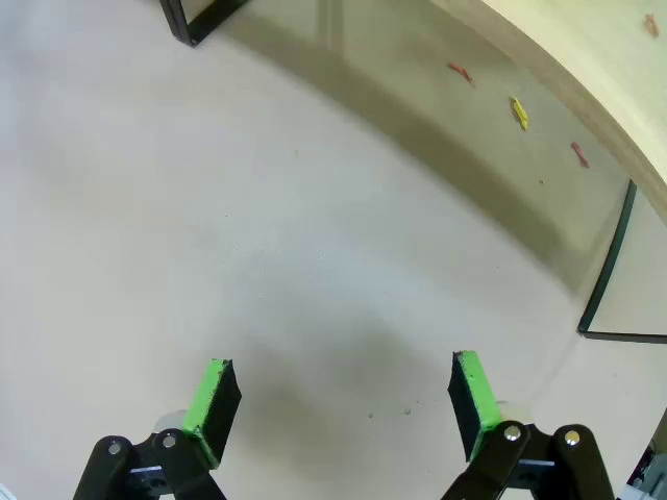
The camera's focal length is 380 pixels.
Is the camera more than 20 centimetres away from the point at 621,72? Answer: no
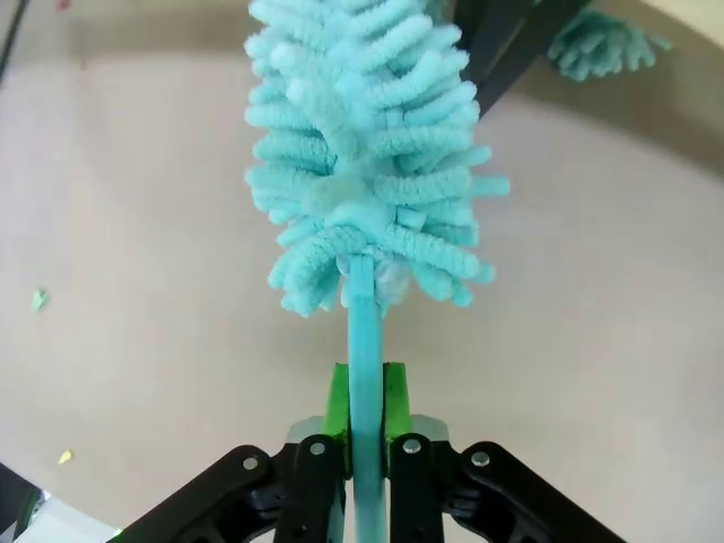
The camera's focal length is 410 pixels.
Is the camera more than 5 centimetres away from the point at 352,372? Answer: yes
